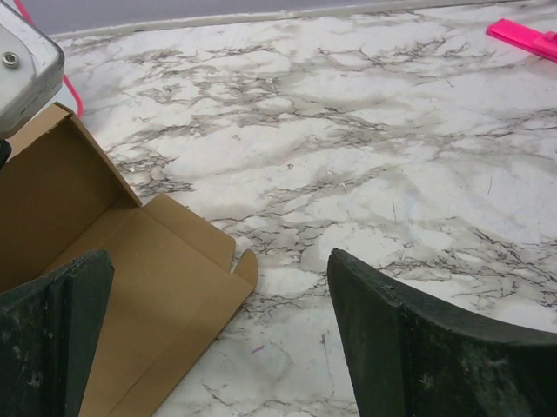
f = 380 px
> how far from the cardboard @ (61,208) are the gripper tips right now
Looks like 0.260 meters.
